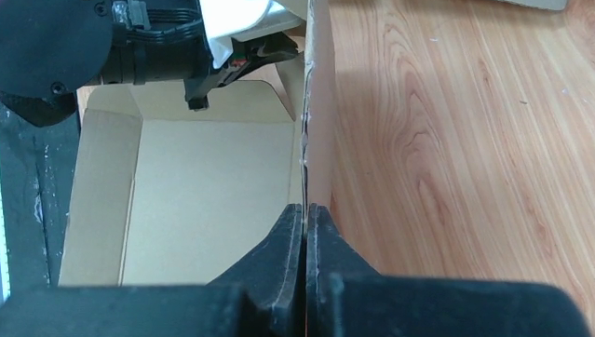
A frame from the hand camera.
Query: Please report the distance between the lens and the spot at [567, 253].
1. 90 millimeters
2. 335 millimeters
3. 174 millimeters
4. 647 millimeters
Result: 2
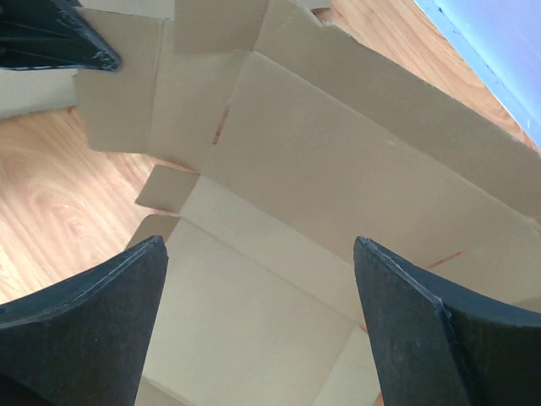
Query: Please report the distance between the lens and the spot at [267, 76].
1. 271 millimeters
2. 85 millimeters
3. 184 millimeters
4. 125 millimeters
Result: 1
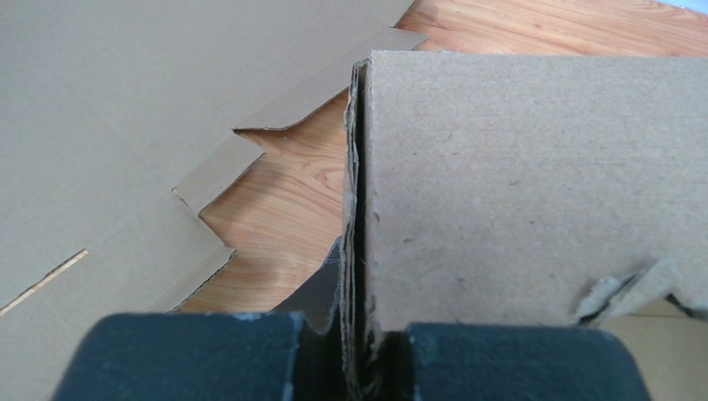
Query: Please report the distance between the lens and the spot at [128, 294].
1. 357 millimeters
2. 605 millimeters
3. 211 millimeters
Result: 3
